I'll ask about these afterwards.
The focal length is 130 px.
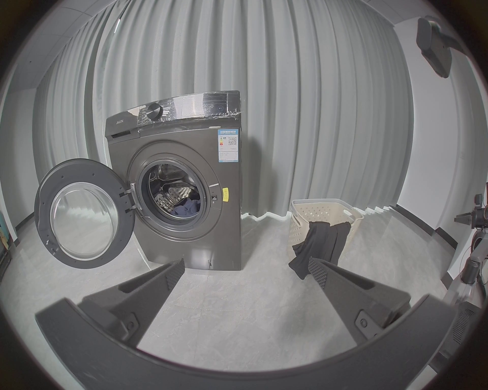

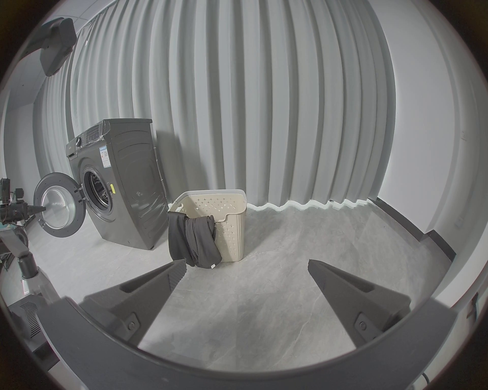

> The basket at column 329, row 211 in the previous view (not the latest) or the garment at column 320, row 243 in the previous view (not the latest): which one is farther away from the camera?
the basket
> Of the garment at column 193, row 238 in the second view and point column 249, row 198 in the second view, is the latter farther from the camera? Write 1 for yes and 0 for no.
1
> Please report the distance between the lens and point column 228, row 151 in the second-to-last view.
430 mm
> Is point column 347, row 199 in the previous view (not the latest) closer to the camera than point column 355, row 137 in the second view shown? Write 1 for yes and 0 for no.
0
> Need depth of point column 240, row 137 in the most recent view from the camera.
972 mm
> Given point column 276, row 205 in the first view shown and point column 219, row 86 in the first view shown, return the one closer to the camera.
point column 219, row 86 in the first view shown
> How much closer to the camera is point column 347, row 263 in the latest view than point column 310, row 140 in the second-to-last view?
313 mm
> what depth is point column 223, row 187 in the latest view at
1184 mm
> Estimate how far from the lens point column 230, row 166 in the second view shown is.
1057 mm
